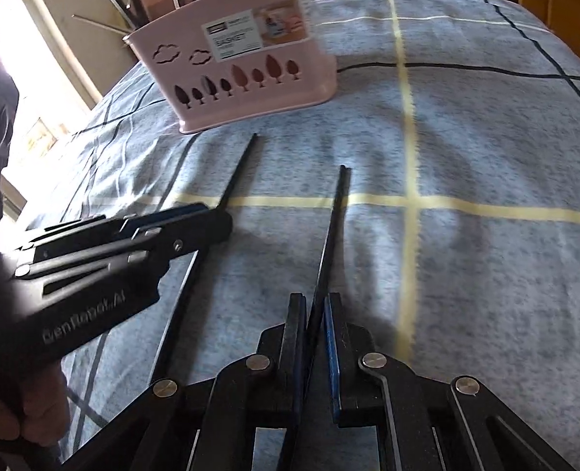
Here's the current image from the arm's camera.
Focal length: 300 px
depth reading for pixel (308,50) = 18.5 centimeters
distance camera to pixel (100,275) = 8.4 centimeters
pixel (83,305) distance from viewpoint = 7.7 centimeters
pixel (124,254) vs pixel (155,366) nearer = pixel (124,254)
